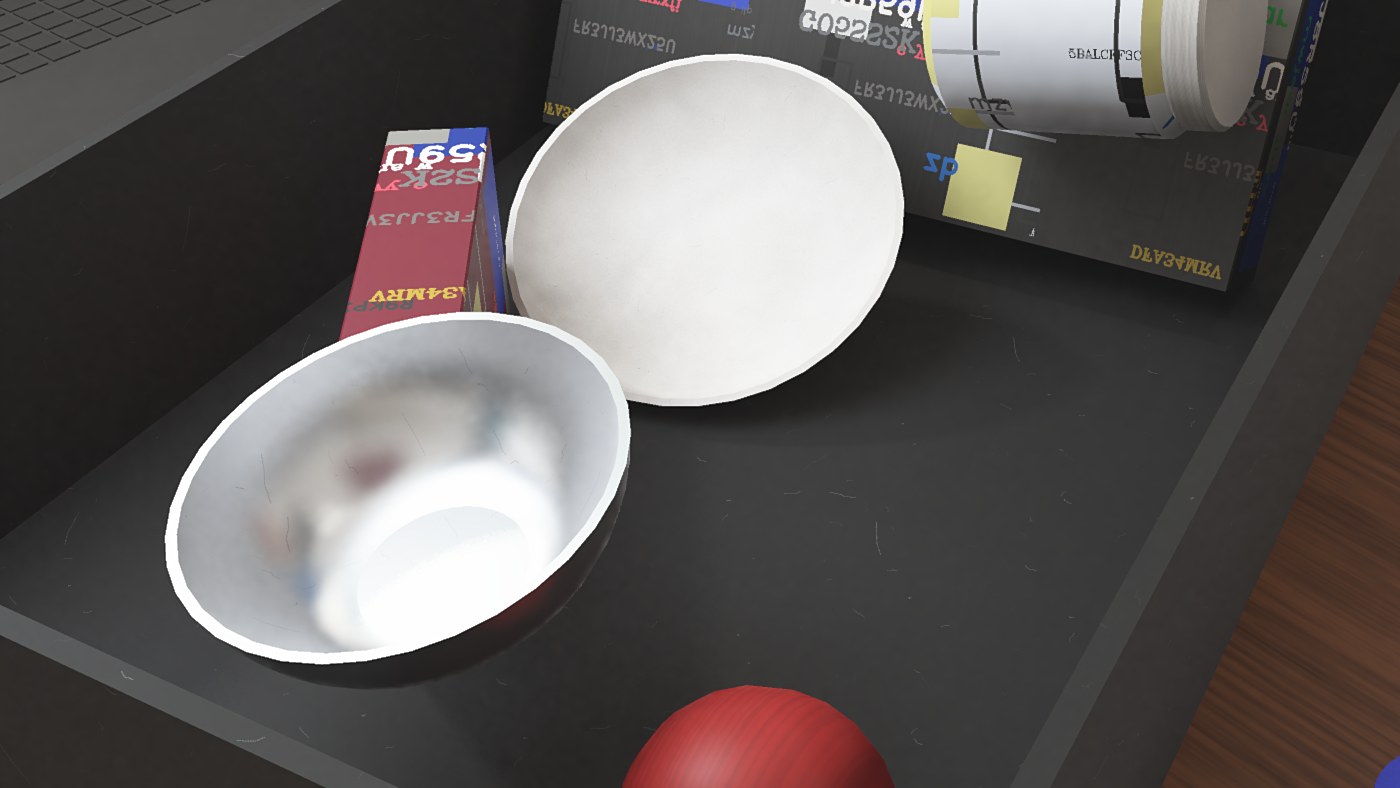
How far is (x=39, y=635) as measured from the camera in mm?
412

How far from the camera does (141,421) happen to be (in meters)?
0.67

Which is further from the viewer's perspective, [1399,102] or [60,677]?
[1399,102]

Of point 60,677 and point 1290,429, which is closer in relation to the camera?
point 60,677

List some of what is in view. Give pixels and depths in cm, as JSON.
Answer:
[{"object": "bowl", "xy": [404, 501], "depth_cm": 52.3}]

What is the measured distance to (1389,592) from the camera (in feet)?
1.91

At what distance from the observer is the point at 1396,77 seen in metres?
0.78

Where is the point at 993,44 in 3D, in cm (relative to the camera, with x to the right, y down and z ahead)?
(10.4, -12.4, 62.3)

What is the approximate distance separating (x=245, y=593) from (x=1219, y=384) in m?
0.38

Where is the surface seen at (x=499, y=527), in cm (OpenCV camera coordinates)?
(-5.8, 3.9, 50.8)

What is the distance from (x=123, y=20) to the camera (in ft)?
3.15

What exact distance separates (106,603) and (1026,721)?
30.6 centimetres

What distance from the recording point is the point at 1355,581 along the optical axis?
0.59 m

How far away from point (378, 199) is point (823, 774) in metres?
0.29

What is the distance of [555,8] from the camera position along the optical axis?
0.84 metres

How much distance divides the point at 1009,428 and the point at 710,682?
169 mm

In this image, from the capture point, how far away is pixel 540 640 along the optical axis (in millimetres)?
572
